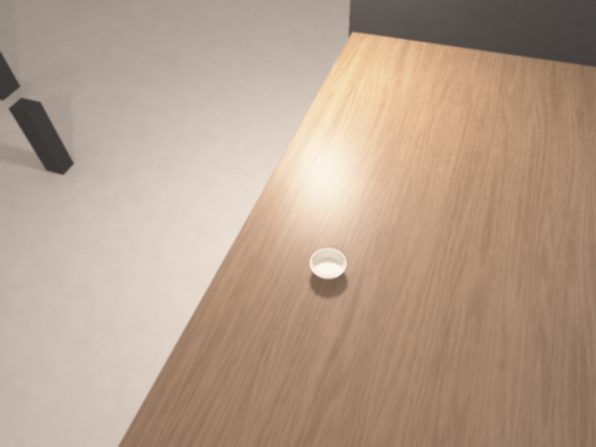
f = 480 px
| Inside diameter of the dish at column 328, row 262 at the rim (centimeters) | 6.0 centimetres |
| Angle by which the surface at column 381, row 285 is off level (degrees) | 0° |
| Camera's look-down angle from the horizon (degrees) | 50° |
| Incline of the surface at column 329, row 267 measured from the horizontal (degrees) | 0° |
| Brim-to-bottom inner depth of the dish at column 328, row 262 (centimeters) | 1.4 centimetres |
